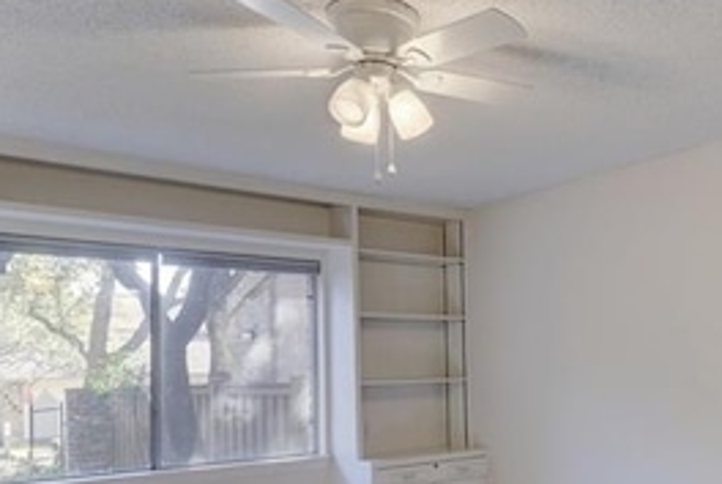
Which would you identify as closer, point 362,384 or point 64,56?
point 64,56

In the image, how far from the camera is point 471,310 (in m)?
5.41

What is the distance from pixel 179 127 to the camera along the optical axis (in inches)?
153

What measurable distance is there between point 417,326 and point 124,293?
1754mm

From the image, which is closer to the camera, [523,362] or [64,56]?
[64,56]

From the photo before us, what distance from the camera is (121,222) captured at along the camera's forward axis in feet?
14.9

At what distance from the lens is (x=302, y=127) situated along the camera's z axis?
3.80 meters

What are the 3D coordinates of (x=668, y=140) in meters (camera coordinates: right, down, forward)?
(1.48, -0.50, 3.80)

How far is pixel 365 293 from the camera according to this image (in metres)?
5.34

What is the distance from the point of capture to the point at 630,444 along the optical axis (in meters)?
4.12

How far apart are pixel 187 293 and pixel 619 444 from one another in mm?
2562

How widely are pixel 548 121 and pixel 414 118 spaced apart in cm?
119

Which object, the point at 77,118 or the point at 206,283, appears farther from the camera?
the point at 206,283

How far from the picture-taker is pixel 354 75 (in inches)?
104

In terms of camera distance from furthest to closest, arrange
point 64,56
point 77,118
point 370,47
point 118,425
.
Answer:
point 118,425, point 77,118, point 64,56, point 370,47

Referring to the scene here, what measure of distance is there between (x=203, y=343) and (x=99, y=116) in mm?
1607

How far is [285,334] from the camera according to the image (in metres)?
5.25

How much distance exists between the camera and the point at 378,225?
5.45 meters

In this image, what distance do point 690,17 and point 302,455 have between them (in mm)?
3636

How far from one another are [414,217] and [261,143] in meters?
1.67

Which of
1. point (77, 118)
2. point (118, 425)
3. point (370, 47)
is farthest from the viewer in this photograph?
point (118, 425)

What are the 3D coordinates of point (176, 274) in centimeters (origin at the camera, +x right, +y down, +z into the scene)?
(-97, 20, 496)

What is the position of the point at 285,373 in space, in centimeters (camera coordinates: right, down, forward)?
(-42, 82, 522)
